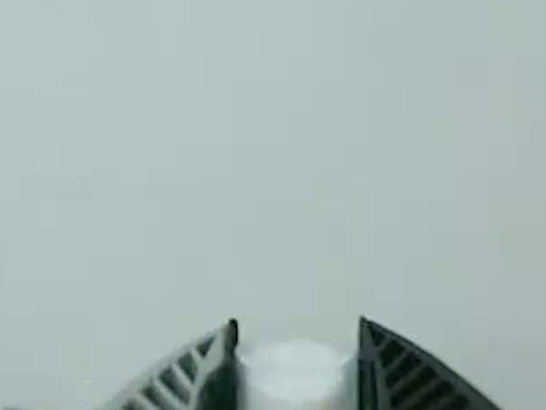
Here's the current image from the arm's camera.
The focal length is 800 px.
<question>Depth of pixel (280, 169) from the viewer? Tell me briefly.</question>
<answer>55 cm, roughly.</answer>
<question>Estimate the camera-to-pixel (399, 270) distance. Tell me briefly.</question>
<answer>It's about 57 cm away.</answer>
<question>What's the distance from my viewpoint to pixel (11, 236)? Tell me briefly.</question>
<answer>Roughly 59 cm.</answer>
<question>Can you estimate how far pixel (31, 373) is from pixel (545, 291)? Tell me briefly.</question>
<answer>Estimated: 40 cm.</answer>
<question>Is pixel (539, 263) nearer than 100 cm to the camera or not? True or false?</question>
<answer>true</answer>
